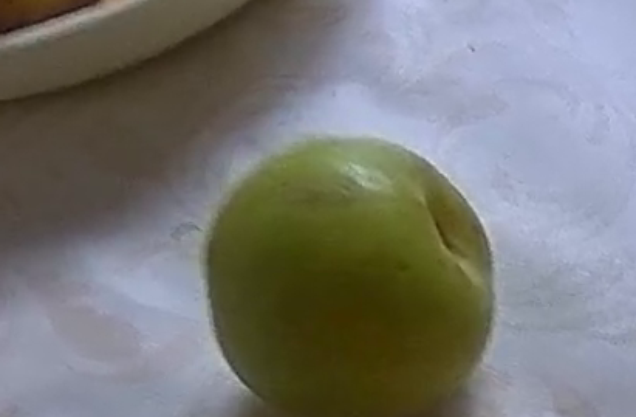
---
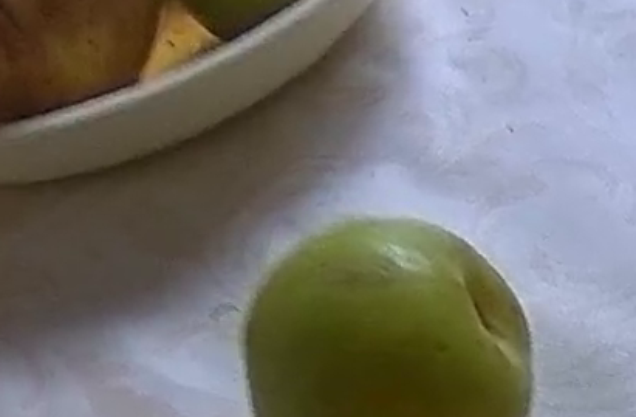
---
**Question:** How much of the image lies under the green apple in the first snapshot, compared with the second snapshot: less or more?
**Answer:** more

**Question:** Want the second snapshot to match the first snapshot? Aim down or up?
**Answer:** down

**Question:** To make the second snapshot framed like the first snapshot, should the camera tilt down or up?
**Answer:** down

